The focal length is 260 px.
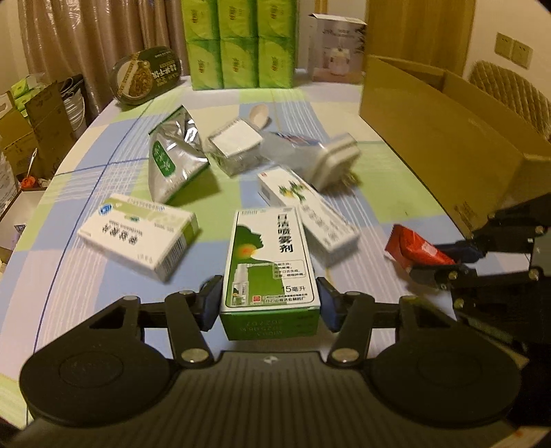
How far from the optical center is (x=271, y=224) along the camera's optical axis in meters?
0.176

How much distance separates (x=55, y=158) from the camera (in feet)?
2.786

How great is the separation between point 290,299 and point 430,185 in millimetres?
285

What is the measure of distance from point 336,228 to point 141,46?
154.4 centimetres

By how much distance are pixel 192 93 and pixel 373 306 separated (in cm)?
60.8

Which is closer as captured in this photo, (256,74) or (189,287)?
(189,287)

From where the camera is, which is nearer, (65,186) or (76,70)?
(65,186)

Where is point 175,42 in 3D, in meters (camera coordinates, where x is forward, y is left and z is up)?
(1.119, 0.543, 0.998)

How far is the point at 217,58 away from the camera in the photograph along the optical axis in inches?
19.54

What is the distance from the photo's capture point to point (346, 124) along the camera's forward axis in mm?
432

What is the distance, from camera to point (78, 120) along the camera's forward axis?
1.086m

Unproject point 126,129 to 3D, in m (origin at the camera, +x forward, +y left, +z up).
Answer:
(0.430, 0.289, 0.181)

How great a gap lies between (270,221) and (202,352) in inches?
4.91

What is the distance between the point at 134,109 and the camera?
19.57 inches

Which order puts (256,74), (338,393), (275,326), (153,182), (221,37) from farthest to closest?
(256,74) → (221,37) → (153,182) → (275,326) → (338,393)

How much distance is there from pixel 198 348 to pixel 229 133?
31.8cm

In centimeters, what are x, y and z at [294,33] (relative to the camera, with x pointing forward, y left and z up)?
(45.8, -4.9, 40.9)

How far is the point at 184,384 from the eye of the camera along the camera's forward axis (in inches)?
1.93

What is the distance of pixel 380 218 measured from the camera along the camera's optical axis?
0.272 metres

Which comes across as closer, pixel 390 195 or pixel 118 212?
pixel 118 212

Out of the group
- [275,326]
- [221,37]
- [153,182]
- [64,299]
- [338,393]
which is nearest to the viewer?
[338,393]

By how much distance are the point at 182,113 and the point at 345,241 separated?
314 mm

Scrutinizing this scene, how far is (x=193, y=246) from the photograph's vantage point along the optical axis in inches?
9.62
